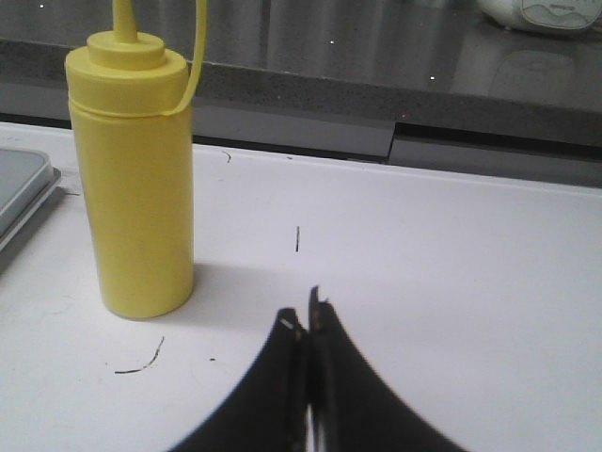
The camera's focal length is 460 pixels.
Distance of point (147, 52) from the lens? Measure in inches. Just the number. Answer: 9.1
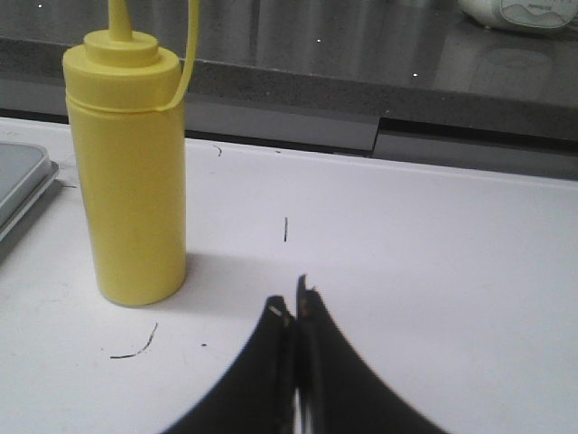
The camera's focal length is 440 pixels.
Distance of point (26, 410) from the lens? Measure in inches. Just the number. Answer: 9.5
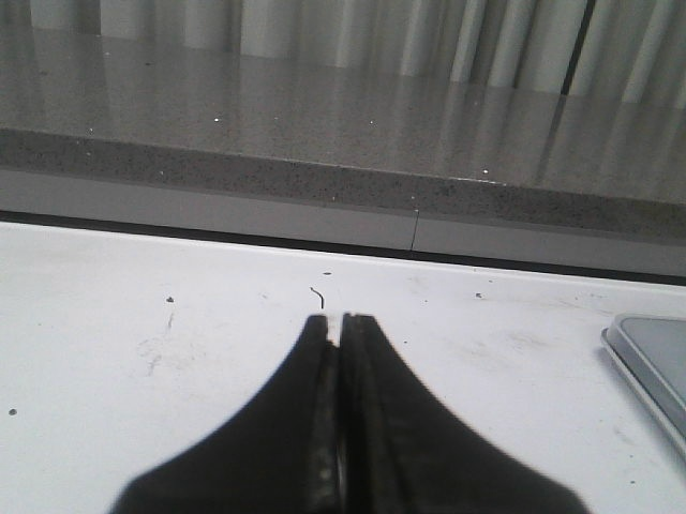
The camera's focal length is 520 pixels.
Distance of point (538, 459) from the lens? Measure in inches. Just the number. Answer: 13.1
